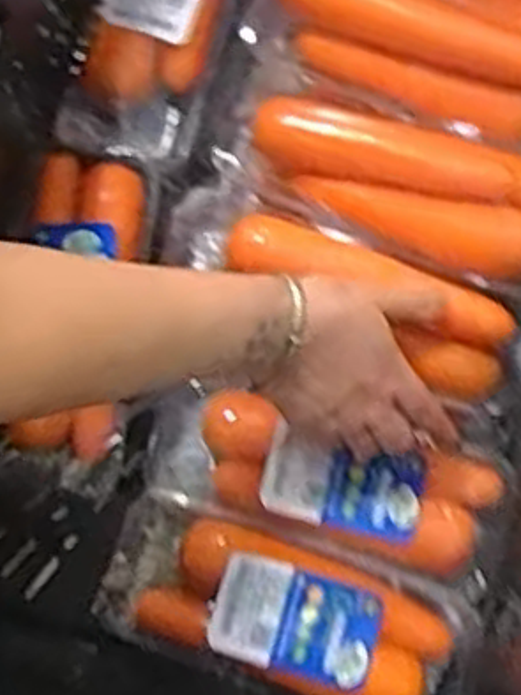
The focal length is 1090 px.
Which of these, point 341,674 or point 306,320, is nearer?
point 306,320

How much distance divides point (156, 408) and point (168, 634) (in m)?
0.151

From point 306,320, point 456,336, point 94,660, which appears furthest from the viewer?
point 94,660

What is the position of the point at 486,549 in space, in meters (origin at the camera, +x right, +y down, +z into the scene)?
(0.144, 0.128, 0.703)

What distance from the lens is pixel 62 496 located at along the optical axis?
29.03 inches

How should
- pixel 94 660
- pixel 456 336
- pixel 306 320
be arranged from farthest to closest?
pixel 94 660 → pixel 456 336 → pixel 306 320

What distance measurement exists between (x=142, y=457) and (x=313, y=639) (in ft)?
0.540

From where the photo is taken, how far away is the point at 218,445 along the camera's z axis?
72.8 centimetres

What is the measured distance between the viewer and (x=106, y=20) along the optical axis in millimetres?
745

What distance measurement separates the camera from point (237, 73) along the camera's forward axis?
2.584 ft

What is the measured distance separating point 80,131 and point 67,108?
19 mm

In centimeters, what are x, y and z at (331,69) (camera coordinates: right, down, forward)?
(4.5, -17.9, 69.1)

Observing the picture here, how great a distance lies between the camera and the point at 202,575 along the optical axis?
27.02 inches

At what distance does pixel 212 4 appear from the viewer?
758mm

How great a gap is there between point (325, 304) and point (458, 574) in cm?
22.2

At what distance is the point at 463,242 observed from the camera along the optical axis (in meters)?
0.681

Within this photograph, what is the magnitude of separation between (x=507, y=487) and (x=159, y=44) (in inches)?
14.99

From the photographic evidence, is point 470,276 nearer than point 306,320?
No

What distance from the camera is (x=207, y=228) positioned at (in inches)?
28.18

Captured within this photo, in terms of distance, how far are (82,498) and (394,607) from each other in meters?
0.219

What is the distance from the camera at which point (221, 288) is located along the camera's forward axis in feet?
1.751

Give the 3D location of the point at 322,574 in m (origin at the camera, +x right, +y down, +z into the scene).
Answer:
(0.038, 0.140, 0.683)

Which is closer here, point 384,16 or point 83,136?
point 384,16
